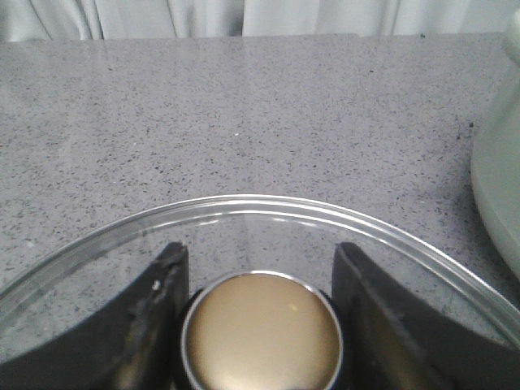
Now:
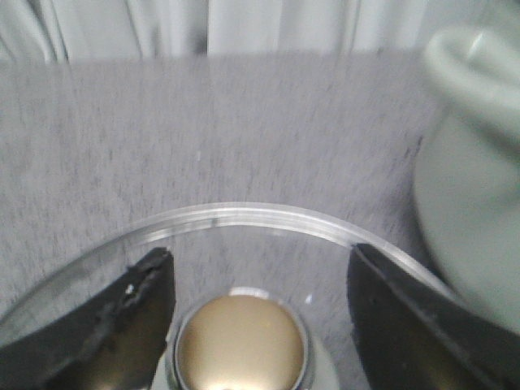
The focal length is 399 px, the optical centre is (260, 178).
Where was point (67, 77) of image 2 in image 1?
[103, 56]
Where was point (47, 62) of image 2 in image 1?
[83, 40]
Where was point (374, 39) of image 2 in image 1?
[417, 23]
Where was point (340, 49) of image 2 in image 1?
[381, 34]
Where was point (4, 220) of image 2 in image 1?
[42, 191]
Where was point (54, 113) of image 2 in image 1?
[90, 90]
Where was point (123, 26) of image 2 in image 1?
[160, 6]
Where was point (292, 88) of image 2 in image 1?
[332, 71]
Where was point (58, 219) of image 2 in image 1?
[96, 192]
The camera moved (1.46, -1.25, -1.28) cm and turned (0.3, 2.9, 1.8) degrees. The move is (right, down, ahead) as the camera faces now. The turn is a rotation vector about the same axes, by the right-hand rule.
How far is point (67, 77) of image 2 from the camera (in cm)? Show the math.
In image 1: (103, 56)
Lens distortion: small
With the camera's turn undone = (103, 56) rotated by (-0.3, -2.9, -1.8) degrees = (76, 61)
Shift in y = 61 - 77 = -16 px
Pixels from centre = 61 - 178 = -117 px
Depth = (focal length * move down - pixels from centre * move ahead) / shift = (399 * (-1.25) - (-117) * (-1.28)) / (-16) = (-498.75 - 149.76) / (-16) = -648.51 / (-16) = 40.5 cm
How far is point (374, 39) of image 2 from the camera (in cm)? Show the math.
In image 1: (417, 23)
Lens distortion: small
With the camera's turn undone = (417, 23) rotated by (-0.3, -2.9, -1.8) degrees = (389, 24)
Shift in x = 389 - 374 = 15 px
Pixels from centre = 389 - 260 = 129 px
Depth = (focal length * move right - pixels from centre * move ahead) / shift = (399 * 1.46 - 129 * (-1.28)) / 15 = (582.54 - (-165.12)) / 15 = 747.66 / 15 = 49.8 cm
